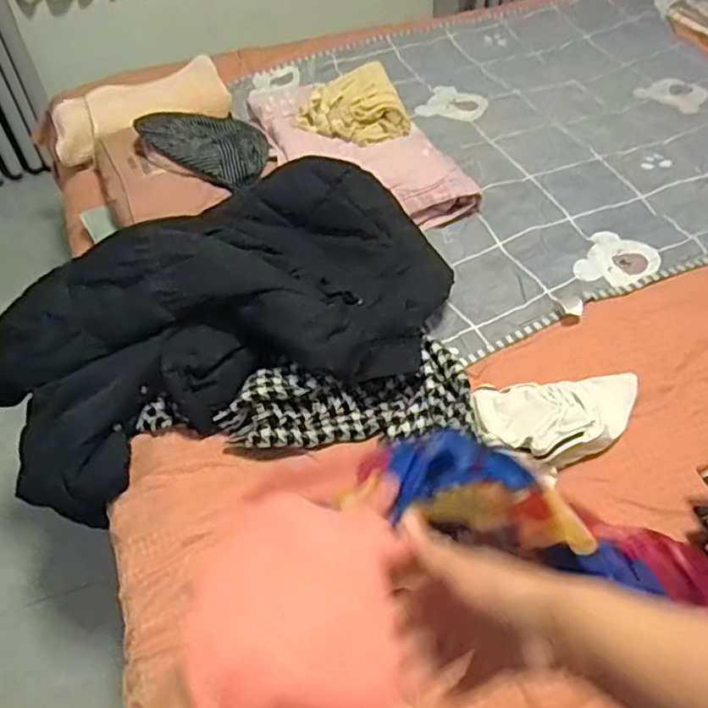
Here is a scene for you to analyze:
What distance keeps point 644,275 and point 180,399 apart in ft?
2.787

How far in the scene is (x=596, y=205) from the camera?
135.1cm

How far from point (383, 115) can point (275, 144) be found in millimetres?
222

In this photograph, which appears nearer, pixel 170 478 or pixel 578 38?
pixel 170 478

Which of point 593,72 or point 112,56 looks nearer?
point 593,72

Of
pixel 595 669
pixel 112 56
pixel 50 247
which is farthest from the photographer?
pixel 112 56

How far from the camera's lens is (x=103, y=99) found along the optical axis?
4.560 ft

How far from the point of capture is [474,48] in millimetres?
1811

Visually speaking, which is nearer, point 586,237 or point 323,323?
point 323,323

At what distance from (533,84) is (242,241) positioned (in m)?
1.053

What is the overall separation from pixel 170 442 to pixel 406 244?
50.5cm

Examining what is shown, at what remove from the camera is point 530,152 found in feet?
4.909

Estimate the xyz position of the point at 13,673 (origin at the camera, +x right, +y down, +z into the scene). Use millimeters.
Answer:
(-660, 619, 1272)

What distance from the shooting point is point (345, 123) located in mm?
1312

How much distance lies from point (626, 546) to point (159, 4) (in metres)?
2.212

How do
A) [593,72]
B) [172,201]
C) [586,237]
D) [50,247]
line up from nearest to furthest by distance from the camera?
1. [172,201]
2. [586,237]
3. [593,72]
4. [50,247]

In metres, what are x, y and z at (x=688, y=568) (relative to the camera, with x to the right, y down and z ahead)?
(0.414, 0.265, 0.813)

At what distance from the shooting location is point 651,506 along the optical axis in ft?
2.996

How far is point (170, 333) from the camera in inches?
38.03

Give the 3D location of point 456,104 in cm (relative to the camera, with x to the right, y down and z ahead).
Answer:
(24.9, -60.3, 159.0)

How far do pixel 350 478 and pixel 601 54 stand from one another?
63.70 inches

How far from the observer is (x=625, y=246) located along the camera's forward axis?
1245 mm

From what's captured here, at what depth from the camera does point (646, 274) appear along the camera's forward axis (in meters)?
1.208
